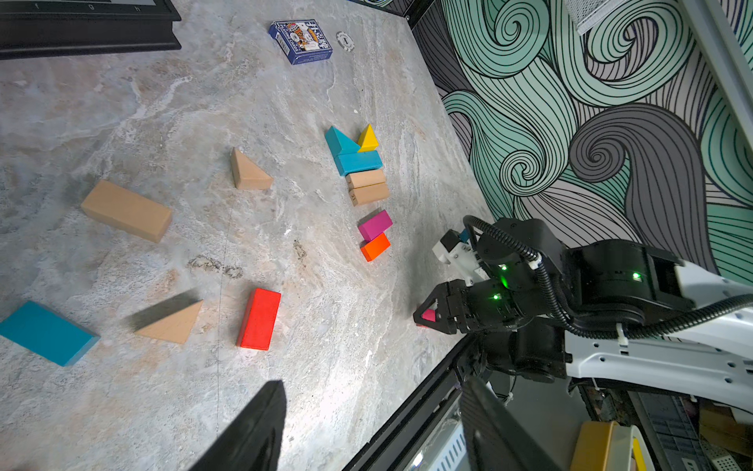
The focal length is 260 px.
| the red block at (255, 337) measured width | 31 millimeters |
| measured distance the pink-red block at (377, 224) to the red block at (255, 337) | 237 millimeters |
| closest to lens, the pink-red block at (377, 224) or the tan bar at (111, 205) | the tan bar |
